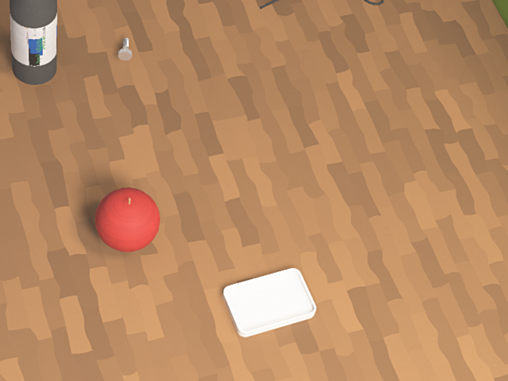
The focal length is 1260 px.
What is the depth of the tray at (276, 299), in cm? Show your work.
Physical span ≈ 10.7 cm
Edge pixels: (229, 313), (308, 290)
Span in the image = √((308 − 229)² + (313 − 290)²) = 82 px
Depth = focal length × physical span / span in the image = 1260 × 10.7 / 82 = 164.4 cm
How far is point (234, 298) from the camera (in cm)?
155.3
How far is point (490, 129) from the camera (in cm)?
176.1
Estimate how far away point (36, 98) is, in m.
1.687
